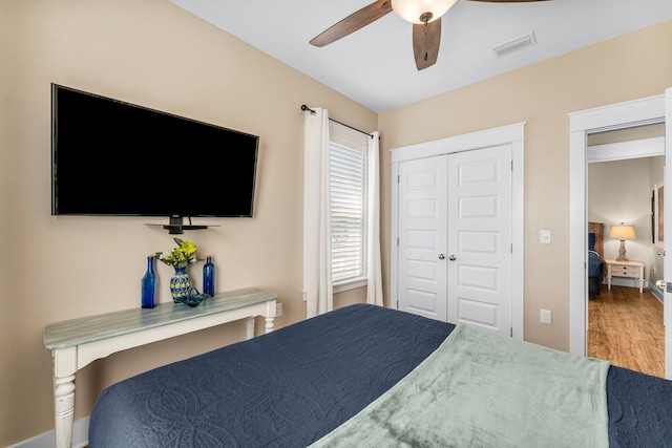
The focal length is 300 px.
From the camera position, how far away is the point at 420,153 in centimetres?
345

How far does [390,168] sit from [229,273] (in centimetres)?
231

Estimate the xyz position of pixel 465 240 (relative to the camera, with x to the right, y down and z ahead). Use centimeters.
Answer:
(134, 17, 311)

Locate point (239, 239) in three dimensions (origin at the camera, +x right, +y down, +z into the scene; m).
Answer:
(-0.77, 0.13, 2.42)

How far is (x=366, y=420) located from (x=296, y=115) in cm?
259

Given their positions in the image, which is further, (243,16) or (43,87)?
(243,16)

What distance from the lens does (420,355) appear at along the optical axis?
1336mm

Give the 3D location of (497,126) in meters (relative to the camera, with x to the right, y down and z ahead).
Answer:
(1.57, -0.95, 2.92)

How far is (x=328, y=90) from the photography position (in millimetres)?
3158

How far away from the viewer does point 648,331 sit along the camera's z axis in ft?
11.6

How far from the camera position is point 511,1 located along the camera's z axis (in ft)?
4.91

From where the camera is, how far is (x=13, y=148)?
1501 mm

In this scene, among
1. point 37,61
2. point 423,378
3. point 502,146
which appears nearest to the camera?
point 423,378

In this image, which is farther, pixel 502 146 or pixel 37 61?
pixel 502 146

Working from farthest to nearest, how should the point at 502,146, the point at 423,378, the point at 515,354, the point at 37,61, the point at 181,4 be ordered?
1. the point at 502,146
2. the point at 181,4
3. the point at 37,61
4. the point at 515,354
5. the point at 423,378

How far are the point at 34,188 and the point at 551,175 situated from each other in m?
3.62

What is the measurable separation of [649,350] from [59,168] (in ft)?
16.3

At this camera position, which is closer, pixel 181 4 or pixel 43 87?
pixel 43 87

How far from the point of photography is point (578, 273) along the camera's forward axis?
2.48 meters

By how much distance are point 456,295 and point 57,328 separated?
10.4ft

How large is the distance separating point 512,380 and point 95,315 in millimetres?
2150

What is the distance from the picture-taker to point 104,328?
1550 mm

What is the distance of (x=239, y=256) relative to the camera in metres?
2.42
